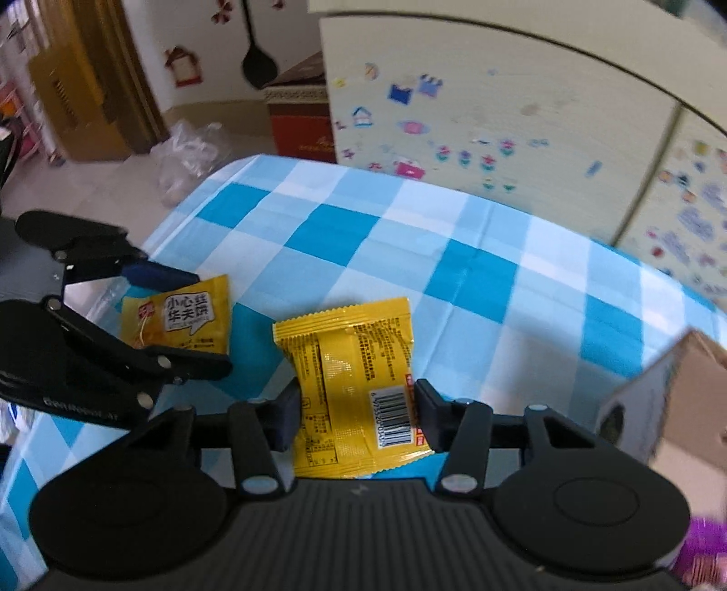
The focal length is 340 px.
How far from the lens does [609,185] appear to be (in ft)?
0.617

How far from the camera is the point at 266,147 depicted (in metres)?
0.854

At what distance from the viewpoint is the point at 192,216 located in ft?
0.920

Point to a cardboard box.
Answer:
[673, 400]

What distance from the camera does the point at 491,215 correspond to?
24.5cm

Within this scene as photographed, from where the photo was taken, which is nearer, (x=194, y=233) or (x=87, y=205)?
(x=194, y=233)

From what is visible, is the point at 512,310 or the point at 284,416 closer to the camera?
the point at 284,416

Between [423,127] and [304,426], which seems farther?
[423,127]

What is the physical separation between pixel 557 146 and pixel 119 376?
0.953 feet

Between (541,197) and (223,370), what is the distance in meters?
0.256

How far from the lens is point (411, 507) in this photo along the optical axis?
1.99 inches

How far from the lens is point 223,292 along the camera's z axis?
20.5cm

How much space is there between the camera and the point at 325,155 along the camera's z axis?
510 mm

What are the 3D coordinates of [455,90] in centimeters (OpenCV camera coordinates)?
(6.8, -15.1, 19.6)

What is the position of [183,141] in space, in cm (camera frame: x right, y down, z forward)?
(-37.2, -34.9, 58.8)

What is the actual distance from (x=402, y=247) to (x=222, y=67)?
0.934 m

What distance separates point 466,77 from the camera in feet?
0.603

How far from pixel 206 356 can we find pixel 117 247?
0.095 meters
